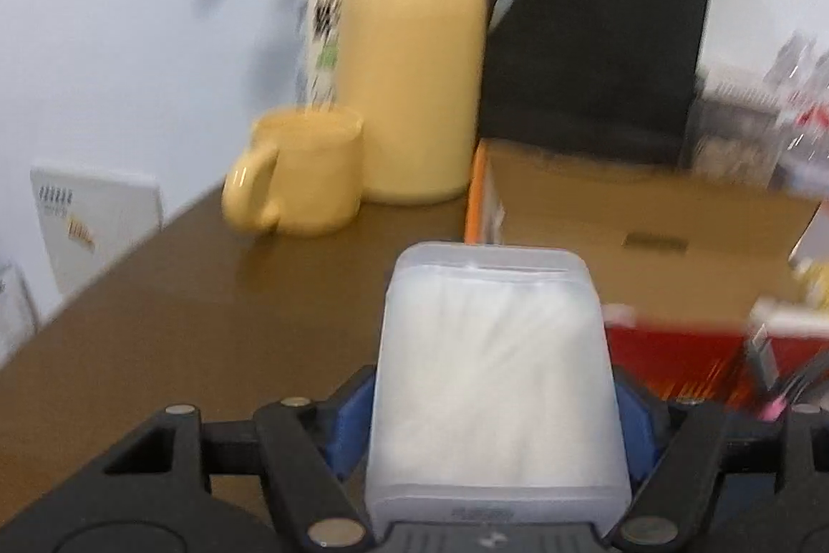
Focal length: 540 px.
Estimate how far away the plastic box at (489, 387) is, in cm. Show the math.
Real size ≈ 5.3 cm
Opposite edges: (374, 389), (614, 385)
Size in the image = sqrt((614 - 374)^2 + (389 - 385)^2) = 240 px
Distance from the camera = focal length * real size / size in the image = 540 * 5.3 / 240 = 11.9 cm
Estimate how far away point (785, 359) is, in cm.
22.8
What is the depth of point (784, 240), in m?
0.46
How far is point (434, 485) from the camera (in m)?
0.09
